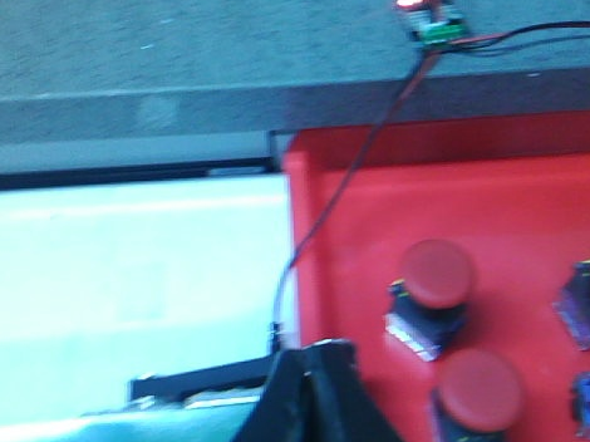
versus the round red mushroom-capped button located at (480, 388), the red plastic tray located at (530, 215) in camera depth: farther
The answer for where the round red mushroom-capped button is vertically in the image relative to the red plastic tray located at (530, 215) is down.
